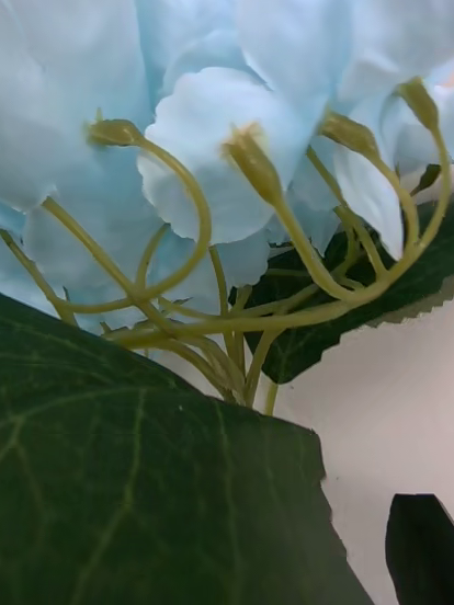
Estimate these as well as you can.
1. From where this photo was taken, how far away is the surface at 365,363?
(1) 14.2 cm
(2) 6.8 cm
1
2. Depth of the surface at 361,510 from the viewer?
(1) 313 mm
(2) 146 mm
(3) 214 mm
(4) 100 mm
2
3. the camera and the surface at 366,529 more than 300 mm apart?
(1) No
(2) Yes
1
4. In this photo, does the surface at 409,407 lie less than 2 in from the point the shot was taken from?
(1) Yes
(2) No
2
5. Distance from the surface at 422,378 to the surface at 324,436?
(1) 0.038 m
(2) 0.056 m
1
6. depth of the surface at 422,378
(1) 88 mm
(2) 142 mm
2
